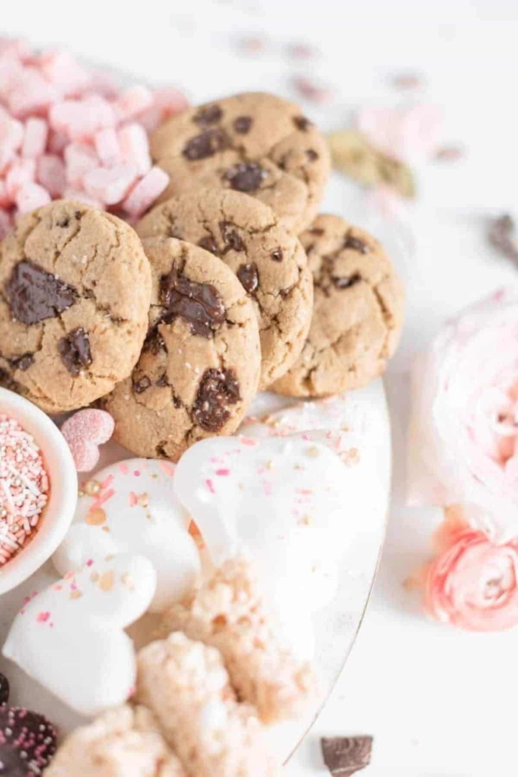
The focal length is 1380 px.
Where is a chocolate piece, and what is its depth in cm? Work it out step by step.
Location: (192, 303)
Endpoints: (161, 278), (218, 324)
Size in pixels = √((218 - 161)² + (324 - 278)²) = 73 px
Physical size ≈ 2.3 cm
Distance = focal length · physical size / size in pixels = 1380 · 2.3 / 73 = 43.5 cm
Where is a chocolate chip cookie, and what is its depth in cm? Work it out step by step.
Location: (188, 355)
Endpoints: (166, 458), (208, 252)
Size in pixels = √((208 - 166)² + (458 - 252)²) = 210 px
Physical size ≈ 6.5 cm
Distance = focal length · physical size / size in pixels = 1380 · 6.5 / 210 = 42.7 cm
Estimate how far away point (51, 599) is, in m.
0.400
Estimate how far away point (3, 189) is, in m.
0.466
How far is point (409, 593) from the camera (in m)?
0.480
